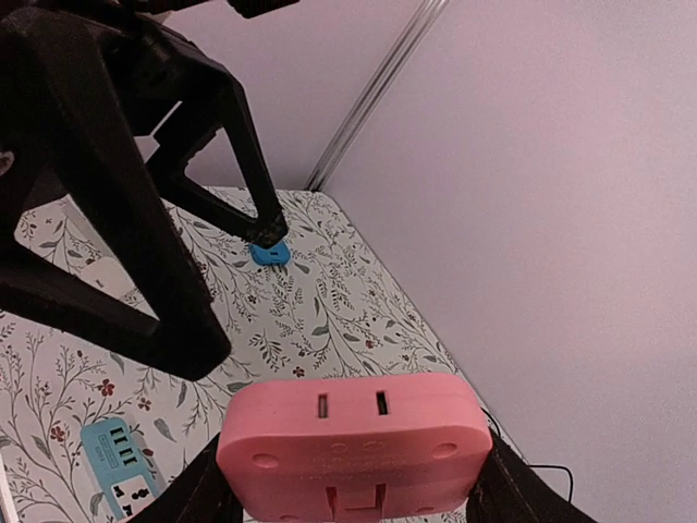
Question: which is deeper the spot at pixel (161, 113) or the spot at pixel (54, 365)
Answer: The spot at pixel (54, 365).

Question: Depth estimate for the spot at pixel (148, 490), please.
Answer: Approx. 25.3 cm.

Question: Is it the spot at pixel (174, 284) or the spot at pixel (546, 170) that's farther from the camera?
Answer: The spot at pixel (546, 170).

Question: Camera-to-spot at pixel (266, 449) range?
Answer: Approx. 6.7 cm.

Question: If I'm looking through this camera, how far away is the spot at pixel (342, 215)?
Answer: Approx. 84.4 cm.

